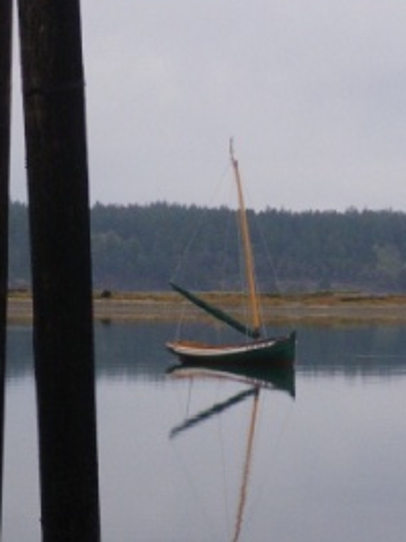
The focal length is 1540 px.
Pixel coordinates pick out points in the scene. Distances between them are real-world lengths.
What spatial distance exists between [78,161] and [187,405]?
4116 cm

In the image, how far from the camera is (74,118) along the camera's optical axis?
8537 millimetres

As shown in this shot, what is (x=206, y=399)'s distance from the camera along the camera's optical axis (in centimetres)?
5302

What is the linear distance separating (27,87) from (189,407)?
134ft

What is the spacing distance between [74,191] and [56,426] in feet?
4.26

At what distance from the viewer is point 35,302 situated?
336 inches

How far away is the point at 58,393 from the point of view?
857 cm

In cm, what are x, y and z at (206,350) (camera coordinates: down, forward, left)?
(342, 6692, -14)

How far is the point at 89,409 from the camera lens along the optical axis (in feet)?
28.3

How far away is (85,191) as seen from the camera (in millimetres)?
8630

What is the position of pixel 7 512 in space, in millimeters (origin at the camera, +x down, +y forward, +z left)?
(4004, 25708, 3251)

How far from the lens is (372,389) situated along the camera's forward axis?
52086 mm

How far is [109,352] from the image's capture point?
79.0m

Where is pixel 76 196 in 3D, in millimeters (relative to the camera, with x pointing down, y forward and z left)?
(-413, 8568, 696)

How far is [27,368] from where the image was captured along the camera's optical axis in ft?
200
